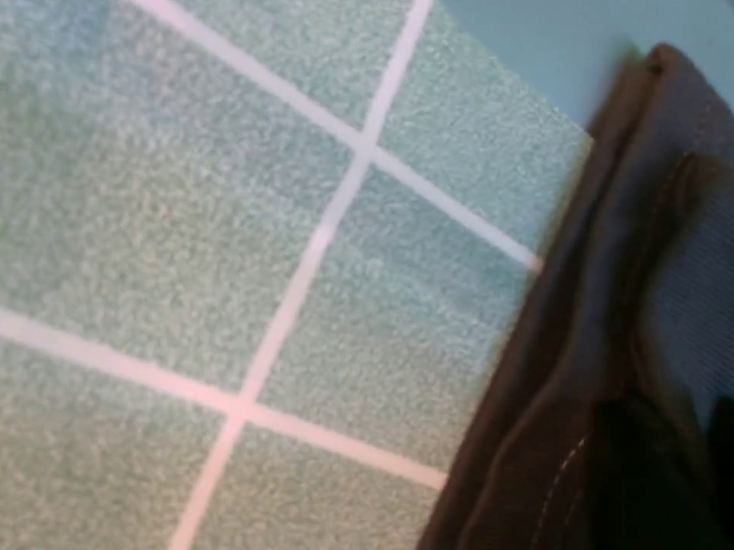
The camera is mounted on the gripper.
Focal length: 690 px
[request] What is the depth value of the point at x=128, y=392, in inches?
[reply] It's about 3.1 in away.
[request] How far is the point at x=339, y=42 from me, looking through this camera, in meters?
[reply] Close to 0.091 m.
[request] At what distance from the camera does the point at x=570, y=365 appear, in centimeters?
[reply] That's 10.4 cm.
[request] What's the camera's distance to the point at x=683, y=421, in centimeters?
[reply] Approximately 10.7 cm.
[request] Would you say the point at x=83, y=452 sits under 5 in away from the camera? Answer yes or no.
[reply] yes
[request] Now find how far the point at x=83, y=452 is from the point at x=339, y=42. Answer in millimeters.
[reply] Looks like 58 mm.
